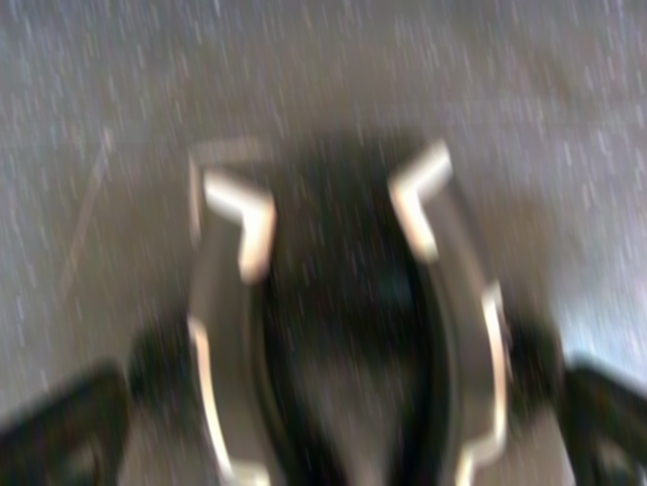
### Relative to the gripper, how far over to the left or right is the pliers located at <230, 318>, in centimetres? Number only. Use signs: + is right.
-1.8

